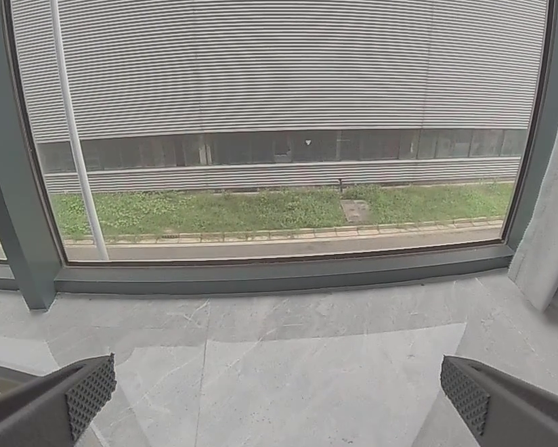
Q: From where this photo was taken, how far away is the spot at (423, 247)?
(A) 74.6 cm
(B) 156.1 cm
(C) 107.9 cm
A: C
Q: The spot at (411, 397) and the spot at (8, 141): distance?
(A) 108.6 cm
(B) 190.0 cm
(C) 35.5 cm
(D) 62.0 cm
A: A
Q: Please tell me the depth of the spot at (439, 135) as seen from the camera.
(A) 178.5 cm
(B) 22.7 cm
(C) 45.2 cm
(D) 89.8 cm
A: D
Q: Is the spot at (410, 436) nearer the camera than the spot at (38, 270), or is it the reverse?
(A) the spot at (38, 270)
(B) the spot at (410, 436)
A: B
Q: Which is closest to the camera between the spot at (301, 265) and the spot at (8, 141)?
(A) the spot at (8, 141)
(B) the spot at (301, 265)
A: A
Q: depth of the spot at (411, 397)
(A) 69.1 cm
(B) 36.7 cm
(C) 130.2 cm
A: A
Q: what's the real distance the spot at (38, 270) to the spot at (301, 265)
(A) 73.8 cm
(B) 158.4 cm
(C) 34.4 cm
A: A
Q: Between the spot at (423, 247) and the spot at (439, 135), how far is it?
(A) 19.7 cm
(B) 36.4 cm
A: B
